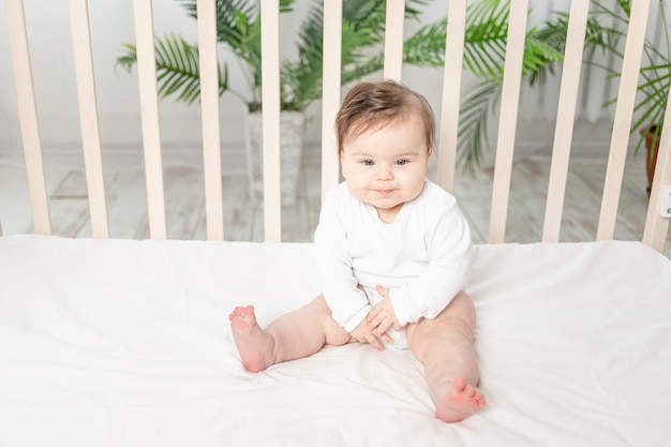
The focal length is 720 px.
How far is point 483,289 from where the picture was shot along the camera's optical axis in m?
1.36

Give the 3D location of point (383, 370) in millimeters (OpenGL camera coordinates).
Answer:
(74, -227, -1115)

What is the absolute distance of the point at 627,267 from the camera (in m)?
1.44

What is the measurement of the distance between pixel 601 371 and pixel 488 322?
216 mm

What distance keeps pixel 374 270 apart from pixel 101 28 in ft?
6.54

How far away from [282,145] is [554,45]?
40.8 inches

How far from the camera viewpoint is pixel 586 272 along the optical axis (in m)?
1.42

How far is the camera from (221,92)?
8.56ft

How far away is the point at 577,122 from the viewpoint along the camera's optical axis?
3061 mm

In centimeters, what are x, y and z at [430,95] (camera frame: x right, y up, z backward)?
(39, 53, -300)

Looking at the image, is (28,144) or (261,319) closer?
(261,319)

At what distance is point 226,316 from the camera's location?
1.27 m

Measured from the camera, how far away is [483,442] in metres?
0.94

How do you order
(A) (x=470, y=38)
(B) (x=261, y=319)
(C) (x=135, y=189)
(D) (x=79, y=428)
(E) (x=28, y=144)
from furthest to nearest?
(C) (x=135, y=189) > (A) (x=470, y=38) > (E) (x=28, y=144) > (B) (x=261, y=319) > (D) (x=79, y=428)

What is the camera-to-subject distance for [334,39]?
1.40 m

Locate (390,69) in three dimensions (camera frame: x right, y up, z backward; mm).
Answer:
(110, 306, -1431)

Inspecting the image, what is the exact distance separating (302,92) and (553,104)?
117cm

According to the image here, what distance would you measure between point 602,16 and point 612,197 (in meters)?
1.58

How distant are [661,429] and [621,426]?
0.05 meters

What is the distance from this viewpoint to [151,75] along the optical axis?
4.72 ft

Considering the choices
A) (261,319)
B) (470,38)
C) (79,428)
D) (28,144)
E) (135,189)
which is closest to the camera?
(79,428)

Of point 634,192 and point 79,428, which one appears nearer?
point 79,428

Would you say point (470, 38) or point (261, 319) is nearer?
point (261, 319)
